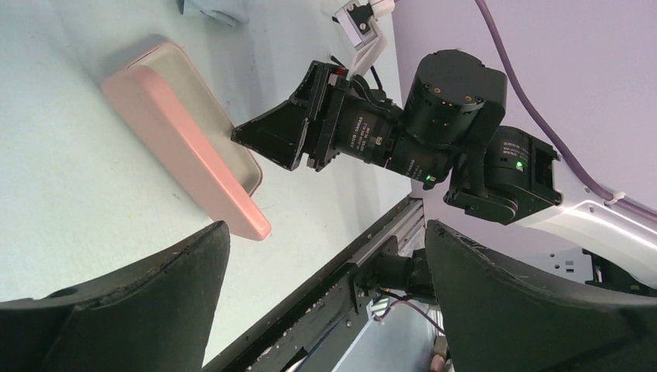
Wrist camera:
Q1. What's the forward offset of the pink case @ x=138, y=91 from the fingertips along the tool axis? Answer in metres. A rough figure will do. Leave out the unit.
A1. 0.11

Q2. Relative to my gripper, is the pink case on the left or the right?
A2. left

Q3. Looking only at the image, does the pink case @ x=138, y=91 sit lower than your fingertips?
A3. no

